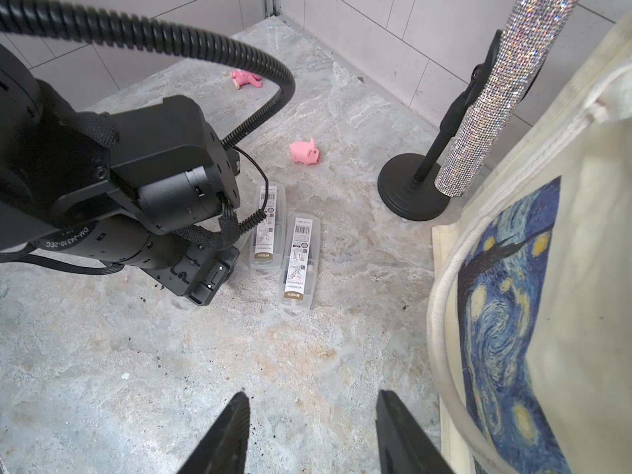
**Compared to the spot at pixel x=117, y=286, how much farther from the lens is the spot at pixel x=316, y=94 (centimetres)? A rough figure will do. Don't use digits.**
nineteen centimetres

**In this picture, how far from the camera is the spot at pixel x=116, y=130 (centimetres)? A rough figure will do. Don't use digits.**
fifteen centimetres

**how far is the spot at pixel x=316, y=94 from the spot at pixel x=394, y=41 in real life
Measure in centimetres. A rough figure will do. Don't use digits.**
sixteen centimetres

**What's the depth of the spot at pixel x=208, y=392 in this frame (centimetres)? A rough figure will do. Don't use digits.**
thirty centimetres

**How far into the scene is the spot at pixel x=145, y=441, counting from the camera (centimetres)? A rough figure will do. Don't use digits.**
twenty-eight centimetres

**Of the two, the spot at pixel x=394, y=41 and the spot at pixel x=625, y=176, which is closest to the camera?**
the spot at pixel x=625, y=176

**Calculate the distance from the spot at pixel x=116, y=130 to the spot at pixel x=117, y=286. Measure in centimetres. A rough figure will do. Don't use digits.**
twenty-eight centimetres

